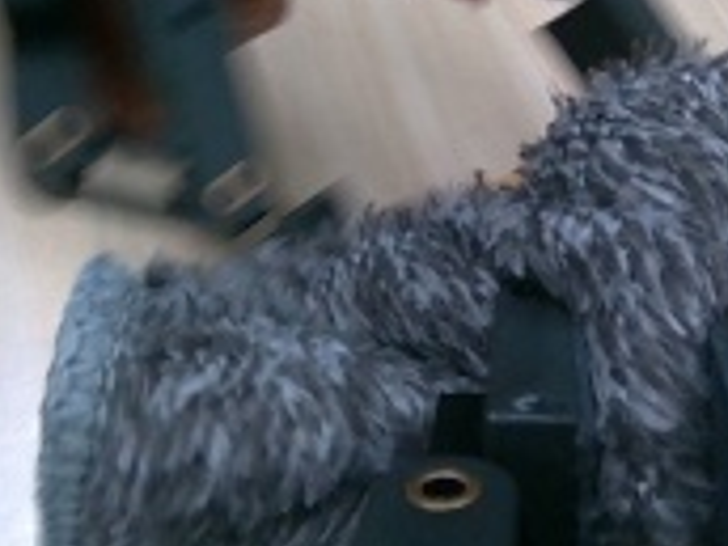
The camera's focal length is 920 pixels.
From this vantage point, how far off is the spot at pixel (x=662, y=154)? 9 cm
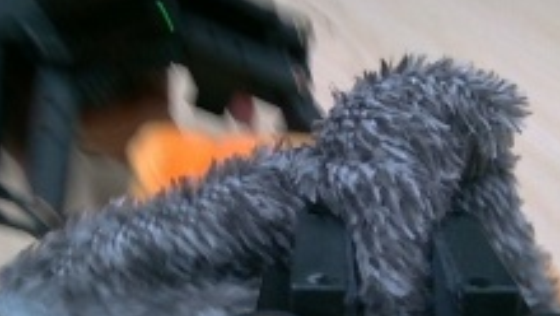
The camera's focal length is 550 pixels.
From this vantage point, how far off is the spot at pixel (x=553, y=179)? 29 cm
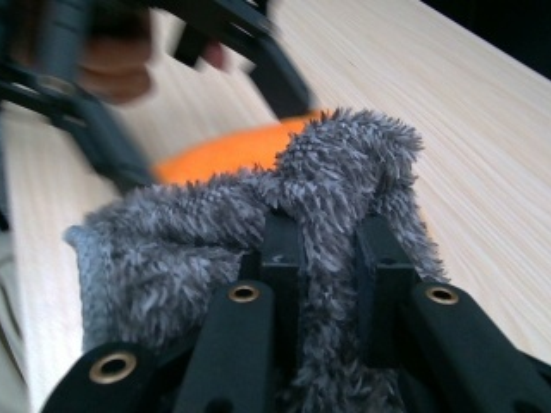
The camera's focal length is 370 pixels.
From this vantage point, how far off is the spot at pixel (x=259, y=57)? 18 cm
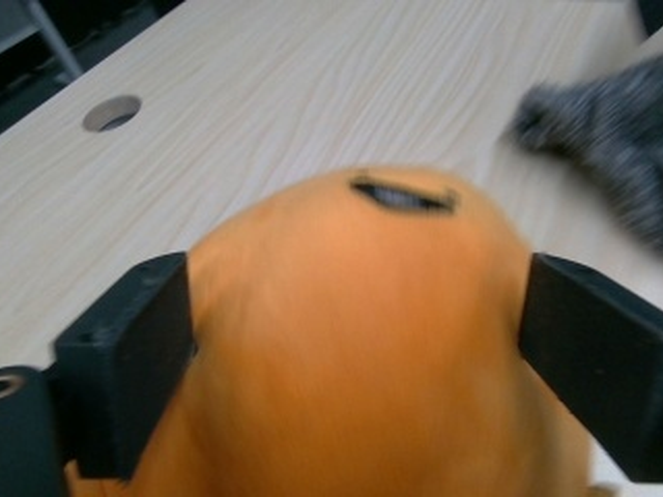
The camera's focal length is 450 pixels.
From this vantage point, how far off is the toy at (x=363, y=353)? 10 cm
